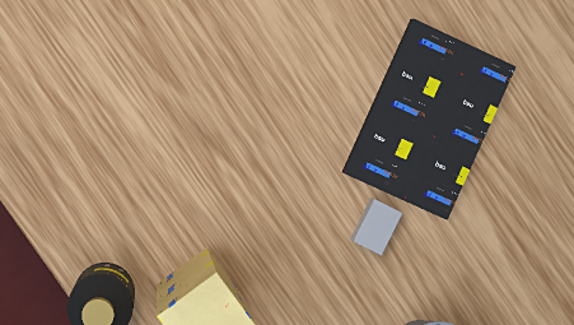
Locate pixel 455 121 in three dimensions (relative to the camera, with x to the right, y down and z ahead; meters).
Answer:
(0.182, -0.044, 1.281)

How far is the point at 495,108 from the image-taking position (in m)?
1.28

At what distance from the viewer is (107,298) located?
113.1 centimetres

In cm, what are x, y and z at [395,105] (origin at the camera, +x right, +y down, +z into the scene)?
(11.6, -6.2, 127.3)

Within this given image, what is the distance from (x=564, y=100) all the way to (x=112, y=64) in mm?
496

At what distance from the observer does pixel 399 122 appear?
127.4cm

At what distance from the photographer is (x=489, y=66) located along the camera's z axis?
1.28m

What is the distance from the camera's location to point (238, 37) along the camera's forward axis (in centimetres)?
126.7

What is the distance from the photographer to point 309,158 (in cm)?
128.0

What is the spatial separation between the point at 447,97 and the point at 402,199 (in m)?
0.12

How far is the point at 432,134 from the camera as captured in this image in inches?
50.33

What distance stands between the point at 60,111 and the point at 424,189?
0.40 m

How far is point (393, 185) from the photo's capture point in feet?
4.19

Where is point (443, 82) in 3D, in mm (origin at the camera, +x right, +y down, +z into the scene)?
(169, -87, 1278)

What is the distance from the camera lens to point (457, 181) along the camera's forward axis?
50.52 inches
